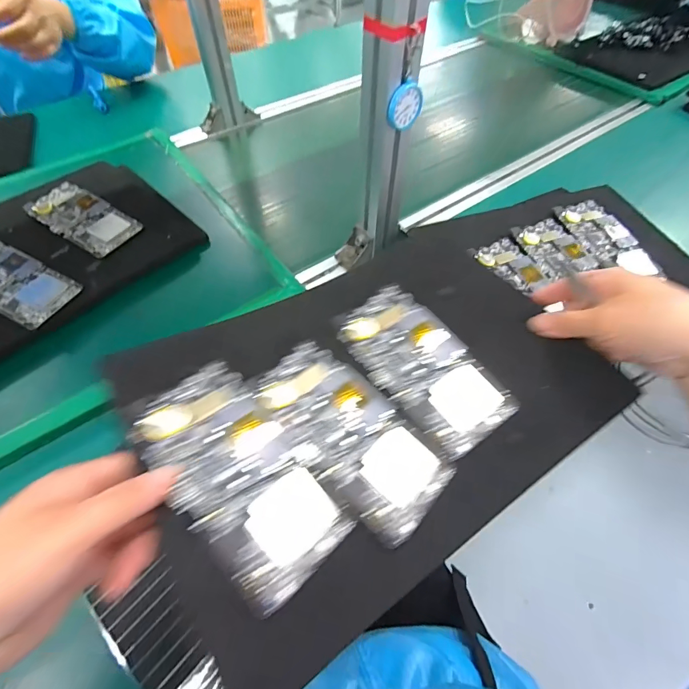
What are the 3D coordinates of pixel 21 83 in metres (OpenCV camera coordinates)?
(-0.606, -0.490, 0.691)

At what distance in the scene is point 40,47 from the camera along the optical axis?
0.541m

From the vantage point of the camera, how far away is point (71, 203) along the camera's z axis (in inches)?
19.39

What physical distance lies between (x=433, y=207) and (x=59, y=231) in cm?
52.3

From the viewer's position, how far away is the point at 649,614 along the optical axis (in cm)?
69.7

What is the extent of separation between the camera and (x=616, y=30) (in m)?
0.836

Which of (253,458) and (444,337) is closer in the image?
(253,458)

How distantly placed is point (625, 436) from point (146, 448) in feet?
2.989

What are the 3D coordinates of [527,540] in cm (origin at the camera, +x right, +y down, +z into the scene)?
(44.4, 47.5, 89.3)

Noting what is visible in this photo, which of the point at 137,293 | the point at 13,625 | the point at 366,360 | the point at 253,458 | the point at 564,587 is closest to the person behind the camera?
the point at 13,625

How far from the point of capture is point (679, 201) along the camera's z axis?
0.589 metres

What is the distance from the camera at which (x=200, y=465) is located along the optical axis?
23.9cm

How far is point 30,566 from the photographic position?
169 millimetres

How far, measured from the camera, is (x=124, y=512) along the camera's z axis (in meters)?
0.199

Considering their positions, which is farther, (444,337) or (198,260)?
(198,260)

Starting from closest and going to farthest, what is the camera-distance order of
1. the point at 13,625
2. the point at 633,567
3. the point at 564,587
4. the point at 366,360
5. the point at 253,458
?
the point at 13,625, the point at 253,458, the point at 366,360, the point at 633,567, the point at 564,587

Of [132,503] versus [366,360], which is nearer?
[132,503]

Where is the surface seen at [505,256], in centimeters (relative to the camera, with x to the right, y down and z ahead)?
(20.2, -11.0, 46.2)

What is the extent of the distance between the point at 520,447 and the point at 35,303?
51.8cm

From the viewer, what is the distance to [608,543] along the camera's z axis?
780mm

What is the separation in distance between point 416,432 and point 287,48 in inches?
62.50

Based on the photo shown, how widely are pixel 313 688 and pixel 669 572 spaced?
0.745 metres

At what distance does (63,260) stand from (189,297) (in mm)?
154
